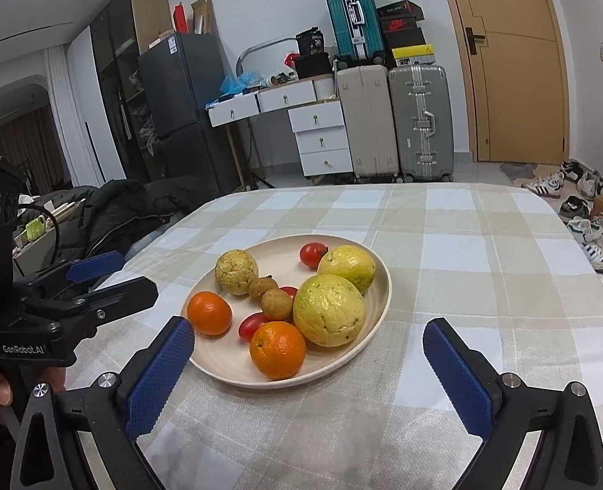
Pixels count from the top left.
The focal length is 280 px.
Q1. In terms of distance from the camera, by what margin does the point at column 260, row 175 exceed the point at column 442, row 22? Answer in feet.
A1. 4.1

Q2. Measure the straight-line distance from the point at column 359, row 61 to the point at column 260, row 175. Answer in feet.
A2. 4.8

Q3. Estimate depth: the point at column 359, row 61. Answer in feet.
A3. 4.6

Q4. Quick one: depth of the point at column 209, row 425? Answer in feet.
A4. 0.5

